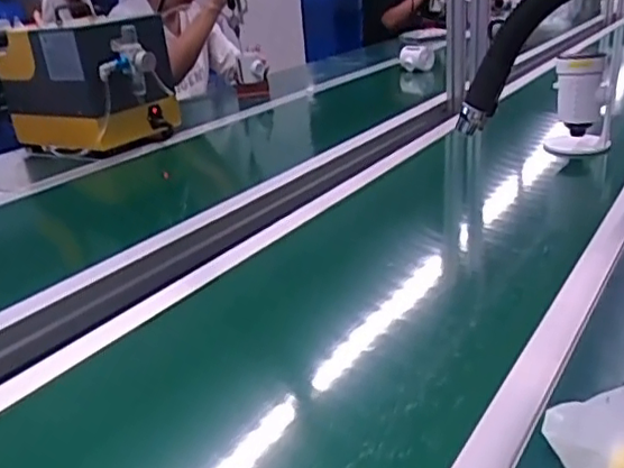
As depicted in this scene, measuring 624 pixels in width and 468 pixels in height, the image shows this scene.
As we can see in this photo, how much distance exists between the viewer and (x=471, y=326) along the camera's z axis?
73.3 centimetres

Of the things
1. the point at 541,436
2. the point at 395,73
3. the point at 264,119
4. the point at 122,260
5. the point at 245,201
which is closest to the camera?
the point at 541,436

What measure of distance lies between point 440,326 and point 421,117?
3.095ft

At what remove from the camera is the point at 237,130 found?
2.071 m

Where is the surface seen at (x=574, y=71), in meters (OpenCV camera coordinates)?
(0.493, -0.306, 1.233)

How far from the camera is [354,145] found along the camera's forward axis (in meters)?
1.501

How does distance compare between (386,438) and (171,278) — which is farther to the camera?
(171,278)

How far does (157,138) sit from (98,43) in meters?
0.266

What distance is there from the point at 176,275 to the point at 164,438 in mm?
811

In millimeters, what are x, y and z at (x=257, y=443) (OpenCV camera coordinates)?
(-157, 605, 1883)

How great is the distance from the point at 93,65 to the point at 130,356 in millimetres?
714

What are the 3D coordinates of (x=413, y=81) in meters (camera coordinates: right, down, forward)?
(0.346, -0.520, 2.236)

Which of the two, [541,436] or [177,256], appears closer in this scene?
[541,436]

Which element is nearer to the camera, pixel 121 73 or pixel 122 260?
pixel 122 260

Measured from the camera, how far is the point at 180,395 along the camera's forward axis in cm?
175.0

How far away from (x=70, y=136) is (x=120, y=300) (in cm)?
67.3

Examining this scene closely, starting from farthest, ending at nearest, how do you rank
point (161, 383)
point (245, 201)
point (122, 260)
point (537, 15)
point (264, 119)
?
1. point (264, 119)
2. point (161, 383)
3. point (245, 201)
4. point (122, 260)
5. point (537, 15)

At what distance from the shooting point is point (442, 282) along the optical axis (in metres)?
2.390

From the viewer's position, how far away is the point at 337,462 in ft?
1.768

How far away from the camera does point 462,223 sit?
84.38 inches

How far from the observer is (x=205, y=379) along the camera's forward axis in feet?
5.817

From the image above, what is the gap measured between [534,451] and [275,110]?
1643 mm

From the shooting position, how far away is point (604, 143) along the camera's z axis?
51.32 inches
